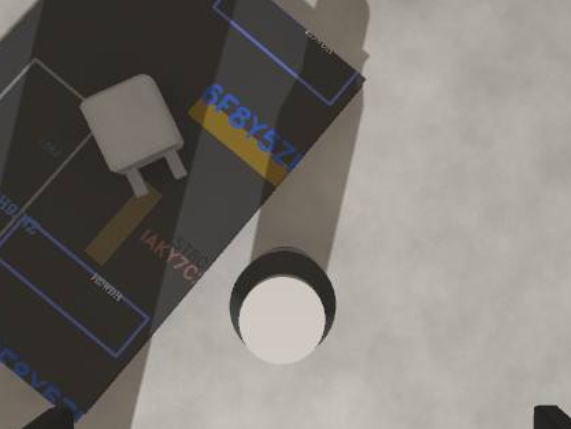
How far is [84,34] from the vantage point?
0.310m

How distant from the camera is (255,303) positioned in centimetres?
19.5

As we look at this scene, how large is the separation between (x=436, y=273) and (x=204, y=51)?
0.184 meters

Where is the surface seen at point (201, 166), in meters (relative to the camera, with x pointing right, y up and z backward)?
(-0.046, 0.027, -0.308)

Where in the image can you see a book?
(41, 185)

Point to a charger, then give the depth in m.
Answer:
(134, 129), 0.287 m

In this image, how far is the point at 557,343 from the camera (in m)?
0.319

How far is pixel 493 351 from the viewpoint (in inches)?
12.55

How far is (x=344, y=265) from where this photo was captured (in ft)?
1.052

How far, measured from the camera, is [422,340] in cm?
31.9

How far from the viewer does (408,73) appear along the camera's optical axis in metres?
0.324

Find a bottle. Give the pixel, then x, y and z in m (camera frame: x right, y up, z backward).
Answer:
(282, 306), at (-0.001, -0.032, -0.194)

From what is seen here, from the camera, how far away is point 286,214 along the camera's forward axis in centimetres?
32.2

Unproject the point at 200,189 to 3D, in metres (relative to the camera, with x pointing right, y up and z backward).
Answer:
(-0.046, 0.014, -0.307)
